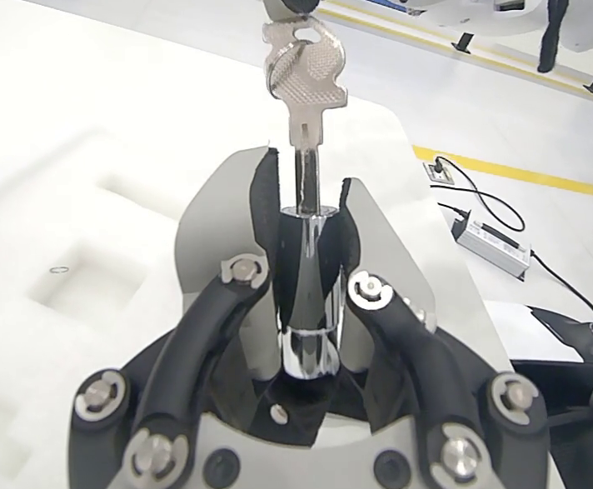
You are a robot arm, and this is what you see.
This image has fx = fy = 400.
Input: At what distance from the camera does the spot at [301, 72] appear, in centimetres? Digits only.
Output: 10.6
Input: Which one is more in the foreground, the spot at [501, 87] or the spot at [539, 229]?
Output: spot at [539, 229]
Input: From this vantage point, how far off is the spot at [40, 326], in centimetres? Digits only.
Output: 21.9
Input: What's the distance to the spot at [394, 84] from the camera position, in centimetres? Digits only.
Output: 228.4
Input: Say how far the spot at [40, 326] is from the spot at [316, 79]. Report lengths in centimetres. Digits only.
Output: 20.1
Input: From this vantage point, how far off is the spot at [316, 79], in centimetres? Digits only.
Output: 10.7
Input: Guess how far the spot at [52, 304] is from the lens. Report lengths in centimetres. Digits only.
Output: 23.6
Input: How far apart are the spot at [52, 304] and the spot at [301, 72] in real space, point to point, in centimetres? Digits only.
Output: 20.8
